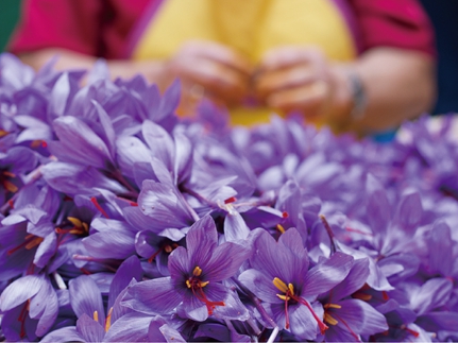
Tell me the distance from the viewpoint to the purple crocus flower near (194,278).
Approximately 0.377m

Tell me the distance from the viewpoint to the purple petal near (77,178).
Approximately 0.403m

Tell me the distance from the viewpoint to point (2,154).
Approximately 0.416m

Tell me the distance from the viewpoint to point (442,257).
Approximately 0.419m

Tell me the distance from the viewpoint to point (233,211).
Approximately 0.388m

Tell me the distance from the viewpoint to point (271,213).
Approximately 0.399m

